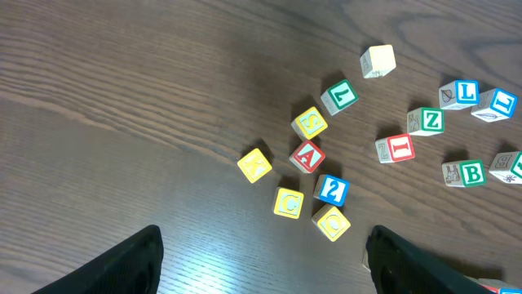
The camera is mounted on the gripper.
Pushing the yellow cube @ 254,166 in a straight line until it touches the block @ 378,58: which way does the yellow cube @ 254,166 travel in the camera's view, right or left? right
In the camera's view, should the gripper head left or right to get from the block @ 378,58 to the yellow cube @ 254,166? left
